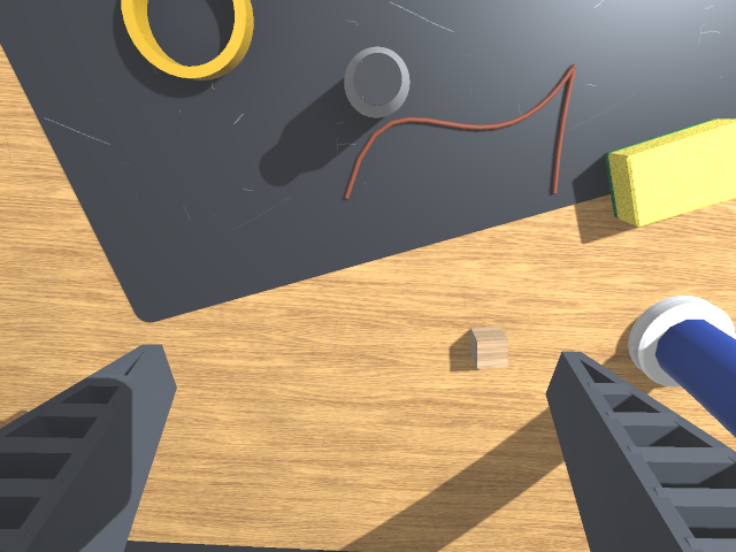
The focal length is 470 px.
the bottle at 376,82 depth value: 28.7 cm.
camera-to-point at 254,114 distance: 39.4 cm.
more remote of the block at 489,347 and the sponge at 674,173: The block.
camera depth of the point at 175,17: 37.1 cm.
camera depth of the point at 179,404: 49.1 cm.
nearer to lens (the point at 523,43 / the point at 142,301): The point at 523,43.
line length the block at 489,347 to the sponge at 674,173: 20.8 cm.
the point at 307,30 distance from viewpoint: 37.3 cm.
